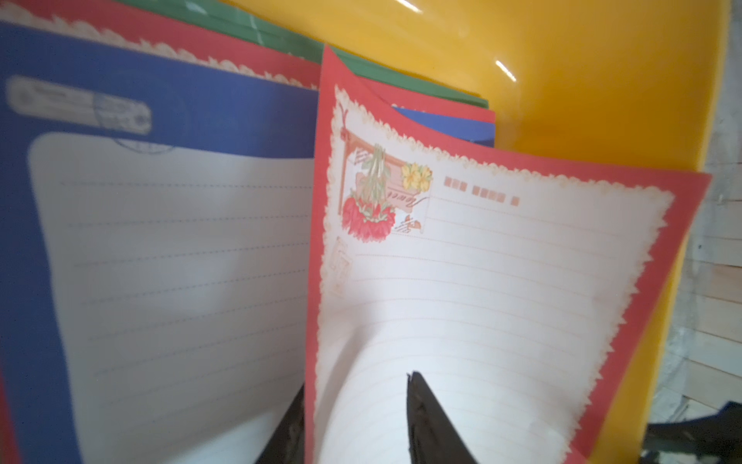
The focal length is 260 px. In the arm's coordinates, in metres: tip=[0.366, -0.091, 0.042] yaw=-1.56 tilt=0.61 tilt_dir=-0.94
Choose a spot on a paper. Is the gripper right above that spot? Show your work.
Paper: pixel (490, 265)
Going straight down, the gripper lands at: (353, 371)
Error right in the picture ≈ 0.071 m
Error up in the picture ≈ 0.033 m
Picture right, in the arm's axes = (cos(yaw), sin(yaw)) = (cos(-1.56), sin(-1.56)) = (0.011, -1.000)
Picture up, in the arm's axes = (-sin(yaw), cos(yaw)) = (1.000, 0.011)
Move = error right · picture right + error up · picture up = 0.071 · (0.011, -1.000) + 0.033 · (1.000, 0.011) = (0.034, -0.071) m
Target = tip + move = (0.366, -0.091) + (0.034, -0.071) = (0.400, -0.162) m
Length of the move = √(0.034² + (-0.071)²) = 0.079 m
Lined up (within 0.02 m)? 0.079 ≥ 0.02, so no
